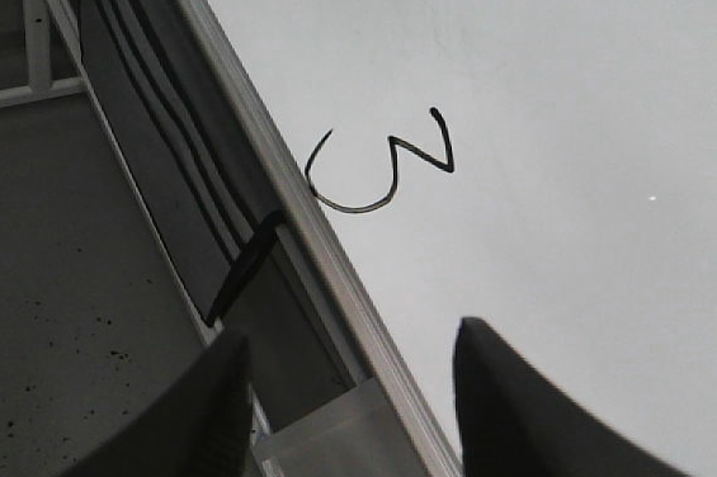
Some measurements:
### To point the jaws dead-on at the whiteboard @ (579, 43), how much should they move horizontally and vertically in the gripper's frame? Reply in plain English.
Shift it 112 millimetres to the right and 34 millimetres up.

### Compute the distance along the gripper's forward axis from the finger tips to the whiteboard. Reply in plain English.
I'd say 215 millimetres.

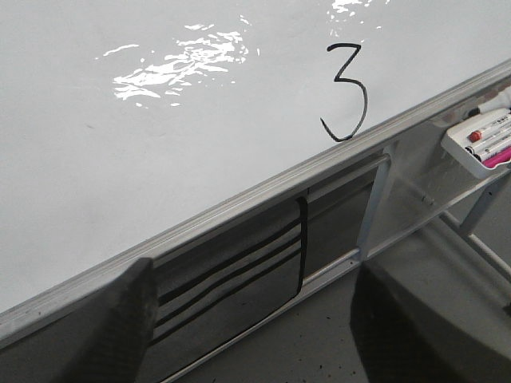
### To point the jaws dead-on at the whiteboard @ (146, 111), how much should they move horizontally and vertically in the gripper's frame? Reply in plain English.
Shift it 83 millimetres to the left and 10 millimetres up.

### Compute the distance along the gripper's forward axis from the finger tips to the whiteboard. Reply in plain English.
I'd say 214 millimetres.

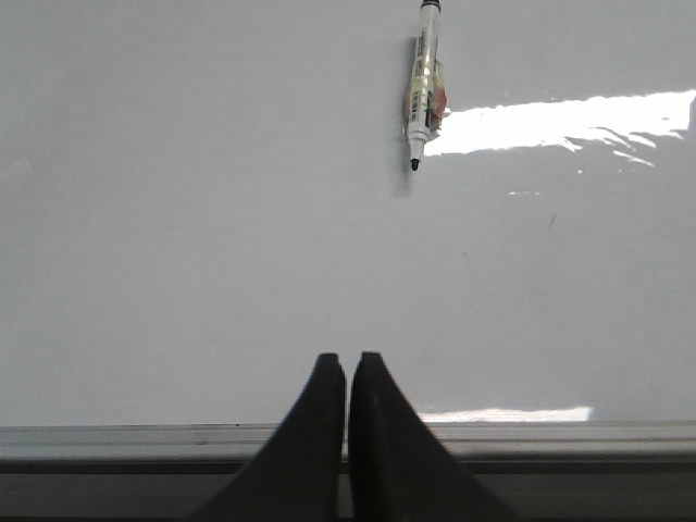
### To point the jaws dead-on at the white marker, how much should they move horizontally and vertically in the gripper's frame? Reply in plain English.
Shift it 55 millimetres to the right and 37 millimetres up.

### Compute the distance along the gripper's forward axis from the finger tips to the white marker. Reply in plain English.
I'd say 285 millimetres.

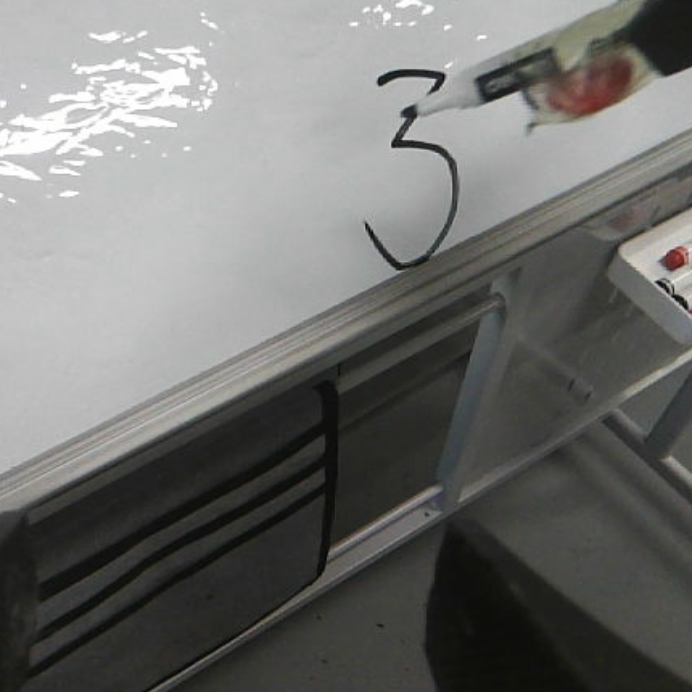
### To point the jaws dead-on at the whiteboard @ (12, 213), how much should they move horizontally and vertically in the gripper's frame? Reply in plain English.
Shift it 84 millimetres to the left and 11 millimetres up.

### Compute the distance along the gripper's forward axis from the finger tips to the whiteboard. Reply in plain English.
I'd say 213 millimetres.

